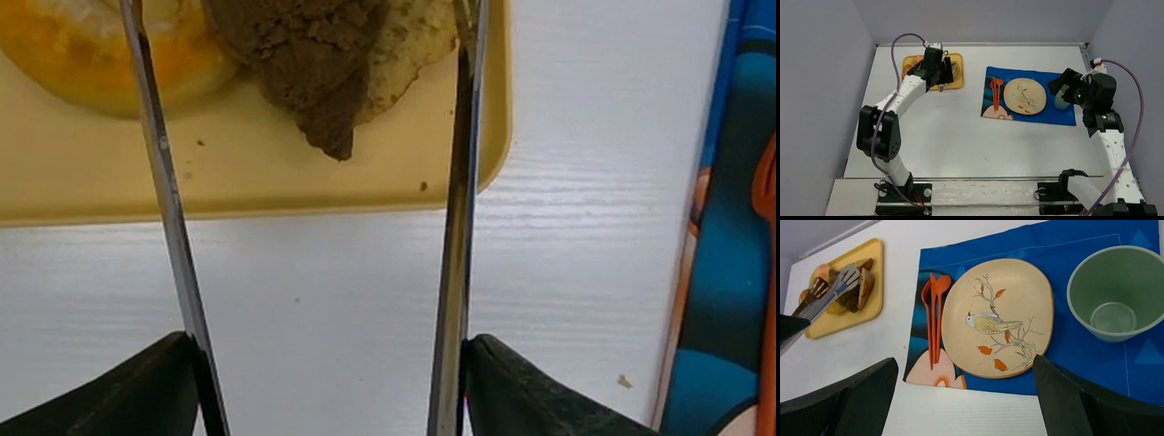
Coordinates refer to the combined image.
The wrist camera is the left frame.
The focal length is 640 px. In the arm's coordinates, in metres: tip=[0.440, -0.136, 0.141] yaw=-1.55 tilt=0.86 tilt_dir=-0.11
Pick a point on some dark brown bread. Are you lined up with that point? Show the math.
Dark brown bread: at (298, 8)
Where the gripper would land, going straight down: (300, 296)
Offset right in the picture ≈ -0.004 m
Offset up in the picture ≈ 0.095 m
Picture right, in the arm's axes = (cos(yaw), sin(yaw)) = (cos(-1.55), sin(-1.55)) = (0.021, -1.000)
Picture up, in the arm's axes = (-sin(yaw), cos(yaw)) = (1.000, 0.021)
Move = offset right · picture right + offset up · picture up = -0.004 · (0.021, -1.000) + 0.095 · (1.000, 0.021) = (0.095, 0.006) m
Target = tip + move = (0.440, -0.136) + (0.095, 0.006) = (0.535, -0.130) m
Length of the move = √(0.095² + 0.006²) = 0.095 m
Lined up (within 0.02 m)? 0.095 ≥ 0.02, so no
